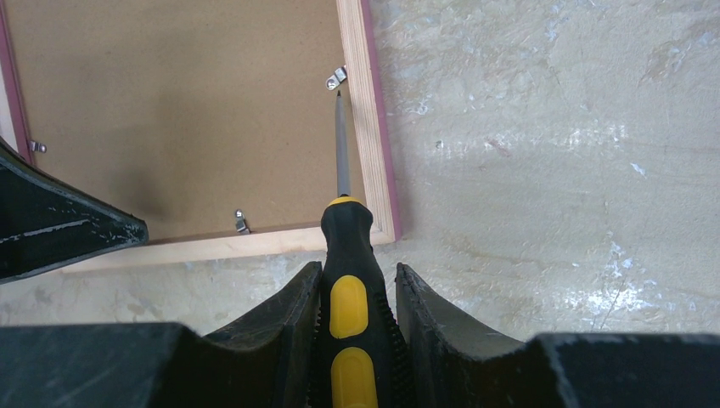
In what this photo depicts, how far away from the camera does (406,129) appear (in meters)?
0.233

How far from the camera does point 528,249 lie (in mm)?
219

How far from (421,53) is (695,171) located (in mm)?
162

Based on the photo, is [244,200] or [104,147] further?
[104,147]

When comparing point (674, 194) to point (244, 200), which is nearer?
point (674, 194)

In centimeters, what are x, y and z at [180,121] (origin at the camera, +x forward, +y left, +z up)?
(28.1, 14.4, 6.7)

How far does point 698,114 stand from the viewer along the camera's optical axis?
18.8cm

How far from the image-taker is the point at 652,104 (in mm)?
193

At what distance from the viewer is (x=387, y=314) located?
0.112m

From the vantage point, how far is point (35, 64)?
32.1 cm

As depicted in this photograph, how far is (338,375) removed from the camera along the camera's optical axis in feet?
0.319

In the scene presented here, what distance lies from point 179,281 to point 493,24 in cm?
29.5

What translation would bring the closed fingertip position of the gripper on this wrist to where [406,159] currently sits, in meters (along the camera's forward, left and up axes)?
(0.087, -0.027, 0.058)

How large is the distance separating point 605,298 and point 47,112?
45.5cm

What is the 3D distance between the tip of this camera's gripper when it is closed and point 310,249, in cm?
9.9

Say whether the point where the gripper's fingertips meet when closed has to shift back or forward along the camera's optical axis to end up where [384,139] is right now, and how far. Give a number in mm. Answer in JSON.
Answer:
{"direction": "forward", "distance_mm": 79}

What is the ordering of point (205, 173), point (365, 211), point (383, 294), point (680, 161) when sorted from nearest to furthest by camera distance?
point (383, 294)
point (365, 211)
point (680, 161)
point (205, 173)

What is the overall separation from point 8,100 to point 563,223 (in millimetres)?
451

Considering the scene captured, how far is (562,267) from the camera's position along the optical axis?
214 millimetres

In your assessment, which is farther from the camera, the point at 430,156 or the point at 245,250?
the point at 245,250

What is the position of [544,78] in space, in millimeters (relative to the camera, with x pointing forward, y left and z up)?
(207, -101, 74)

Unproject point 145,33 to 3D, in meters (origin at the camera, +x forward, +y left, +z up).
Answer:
(0.281, 0.171, 0.135)

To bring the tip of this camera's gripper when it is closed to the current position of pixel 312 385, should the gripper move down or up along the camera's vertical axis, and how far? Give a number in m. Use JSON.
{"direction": "down", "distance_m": 0.020}

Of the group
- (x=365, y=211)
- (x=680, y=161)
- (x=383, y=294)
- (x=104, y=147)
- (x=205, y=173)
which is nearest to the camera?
(x=383, y=294)

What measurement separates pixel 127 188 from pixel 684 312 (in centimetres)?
39.1

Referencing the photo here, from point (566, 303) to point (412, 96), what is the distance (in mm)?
155

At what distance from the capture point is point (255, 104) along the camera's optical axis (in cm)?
26.0
